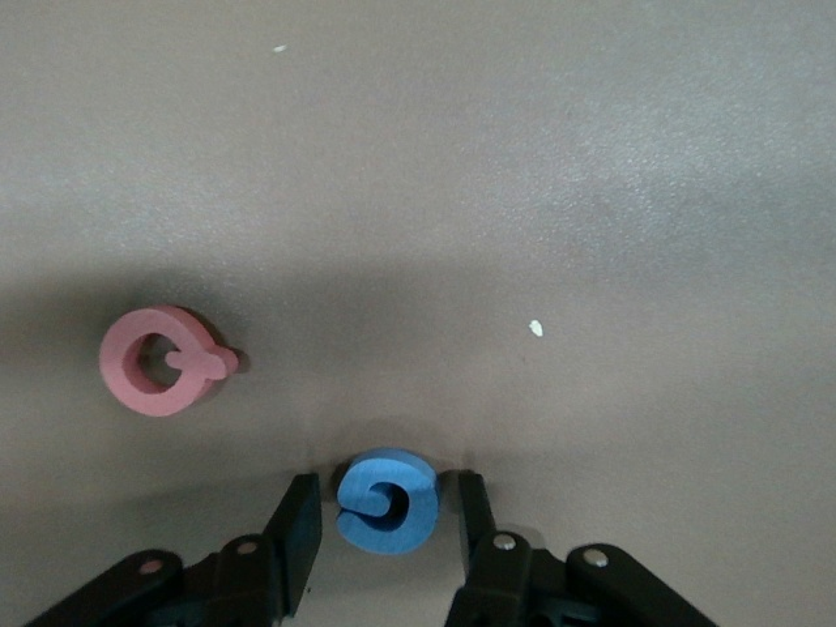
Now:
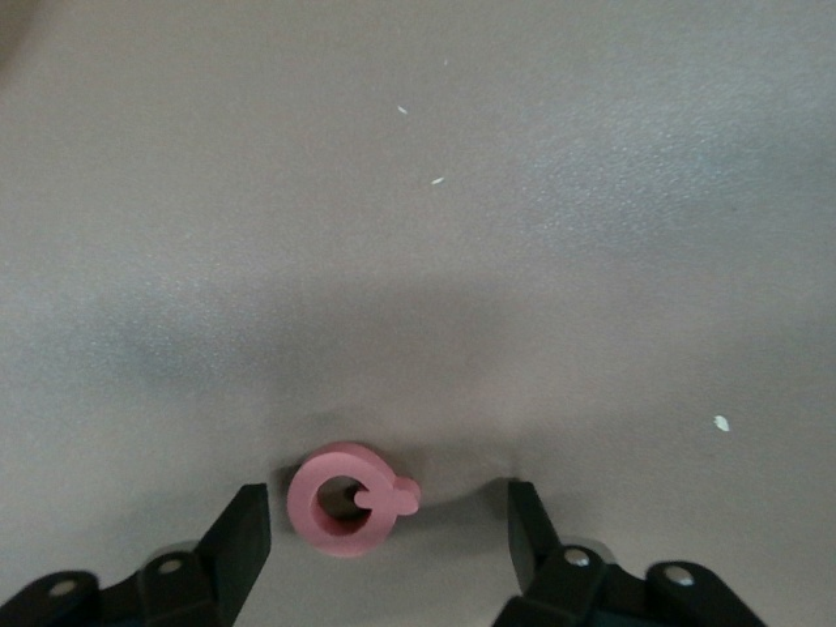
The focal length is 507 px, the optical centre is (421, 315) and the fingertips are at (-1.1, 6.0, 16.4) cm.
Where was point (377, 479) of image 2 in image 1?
[188, 340]
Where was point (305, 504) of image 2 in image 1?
[116, 352]
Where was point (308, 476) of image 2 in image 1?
[126, 326]
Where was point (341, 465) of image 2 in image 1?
[157, 322]
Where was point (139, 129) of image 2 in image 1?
out of view
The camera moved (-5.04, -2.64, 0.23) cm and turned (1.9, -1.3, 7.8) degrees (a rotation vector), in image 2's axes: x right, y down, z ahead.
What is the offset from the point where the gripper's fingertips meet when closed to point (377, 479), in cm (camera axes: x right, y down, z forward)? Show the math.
Same point in image 1: (188, 340)
Lens distortion: small
Without the rotation = (188, 340) rotated by (-1.9, 1.3, -7.8) degrees = (208, 387)
Parallax in x = 208 - 377 = -169 px
Pixels from centre = 208 - 421 = -213 px
Depth = (focal length * move right - pixels from centre * move ahead) / parallax = (507 * (-5.04) - (-213) * 0.23) / (-169) = (-2555.28 - (-48.99)) / (-169) = -2506.29 / (-169) = 14.8 cm
Right of the camera = (x - centre x) * depth / focal length = (377 - 421) * 14.8 / 507 = -1.3 cm
Down from the camera = (y - centre y) * depth / focal length = (479 - 315) * 14.8 / 507 = 4.8 cm
From the fingertips = (right, down, depth) - fingertips = (-1.3, 4.8, 14.8) - (-1.1, 6.0, 16.4) = (-0.2, -1.2, -1.6) cm
Between the fingers? maybe
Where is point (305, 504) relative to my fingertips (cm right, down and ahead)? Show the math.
Same point in image 1: (116, 352)
Lens distortion: small
Without the rotation = (116, 352) rotated by (-1.9, 1.3, -7.8) degrees = (139, 408)
Parallax in x = 139 - 305 = -166 px
Pixels from centre = 139 - 421 = -282 px
Depth = (focal length * move right - pixels from centre * move ahead) / parallax = (507 * (-5.04) - (-282) * 0.23) / (-166) = (-2555.28 - (-64.86)) / (-166) = -2490.42 / (-166) = 15.0 cm
Right of the camera = (x - centre x) * depth / focal length = (305 - 421) * 15.0 / 507 = -3.4 cm
Down from the camera = (y - centre y) * depth / focal length = (504 - 315) * 15.0 / 507 = 5.6 cm
From the fingertips = (right, down, depth) - fingertips = (-3.4, 5.6, 15.0) - (-1.1, 6.0, 16.4) = (-2.3, -0.4, -1.4) cm
Between the fingers? maybe
